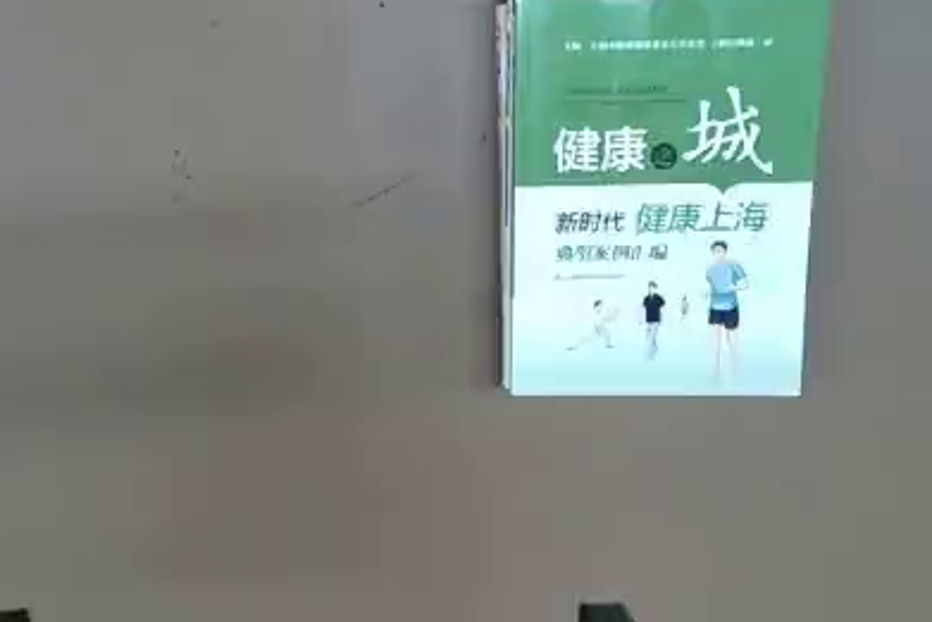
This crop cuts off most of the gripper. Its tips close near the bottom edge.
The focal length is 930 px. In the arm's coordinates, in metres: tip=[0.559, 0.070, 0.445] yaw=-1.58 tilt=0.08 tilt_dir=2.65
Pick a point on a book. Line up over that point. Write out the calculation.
Book: pixel (661, 103)
Going straight down, the gripper lands at: (380, 243)
Offset right in the picture ≈ 0.160 m
Offset up in the picture ≈ 0.084 m
Picture right, in the arm's axes = (cos(yaw), sin(yaw)) = (cos(-1.58), sin(-1.58)) = (-0.009, -1.000)
Picture up, in the arm's axes = (-sin(yaw), cos(yaw)) = (1.000, -0.009)
Move = offset right · picture right + offset up · picture up = 0.160 · (-0.009, -1.000) + 0.084 · (1.000, -0.009) = (0.083, -0.161) m
New position = tip + move = (0.559, 0.070) + (0.083, -0.161) = (0.642, -0.091) m
Length of the move = √(0.083² + (-0.161)²) = 0.181 m
Lined up already (within 0.02 m)? 0.181 ≥ 0.02, so no
